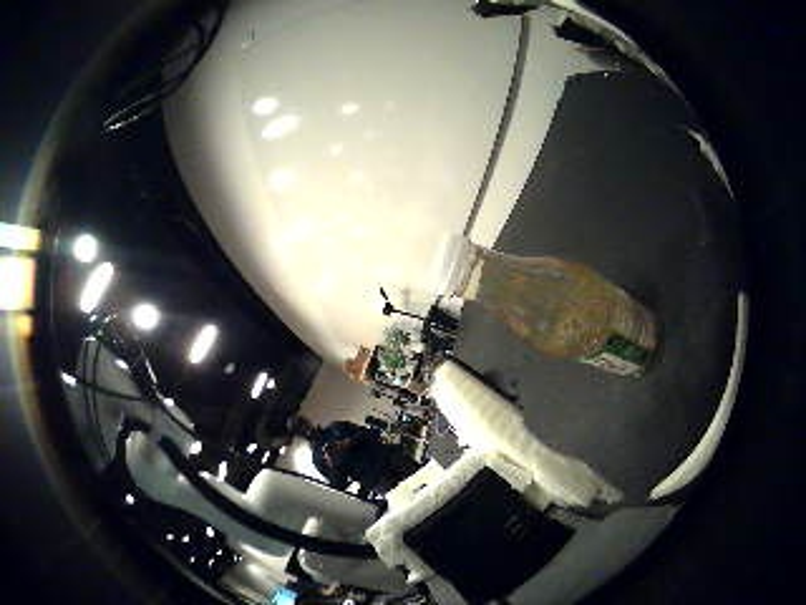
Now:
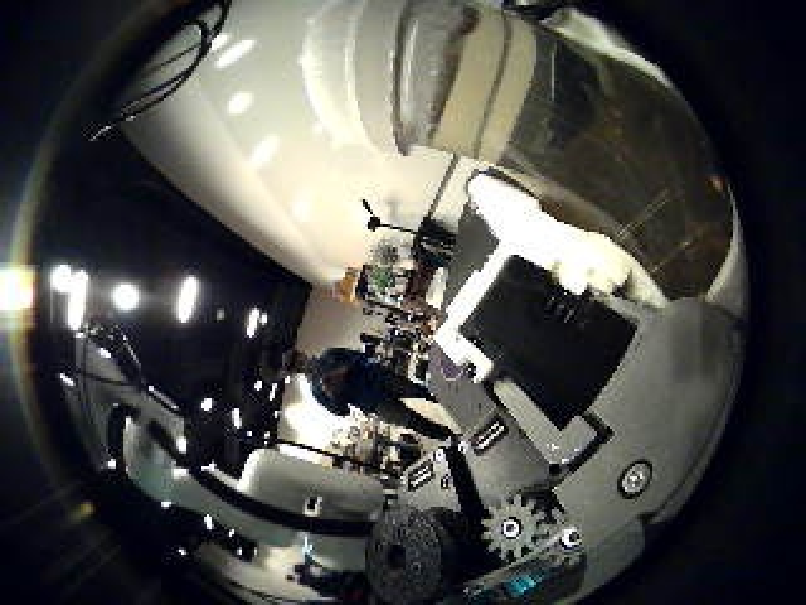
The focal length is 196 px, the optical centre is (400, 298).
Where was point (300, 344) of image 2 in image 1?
[302, 417]
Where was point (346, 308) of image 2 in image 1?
[355, 388]
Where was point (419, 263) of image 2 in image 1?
[428, 346]
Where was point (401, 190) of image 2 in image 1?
[415, 281]
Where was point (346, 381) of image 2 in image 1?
[349, 453]
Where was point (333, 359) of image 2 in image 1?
[338, 431]
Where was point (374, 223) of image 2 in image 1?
[388, 308]
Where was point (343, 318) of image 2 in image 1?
[351, 399]
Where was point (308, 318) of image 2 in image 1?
[314, 393]
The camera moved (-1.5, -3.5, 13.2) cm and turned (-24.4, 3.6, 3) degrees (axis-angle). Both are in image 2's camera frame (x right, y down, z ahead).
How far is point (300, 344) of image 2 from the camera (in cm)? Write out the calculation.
In image 1: (302, 417)
Lens distortion: too large to triangulate
Depth ~ 530.0 cm
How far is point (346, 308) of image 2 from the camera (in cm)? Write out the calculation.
In image 1: (355, 388)
Lens distortion: small
With the camera's turn undone = (355, 388) rotated by (24.4, -3.6, -3) degrees = (349, 302)
Shift in y = 302 - 308 = -6 px, too small to triangulate
Depth ~ 549.8 cm
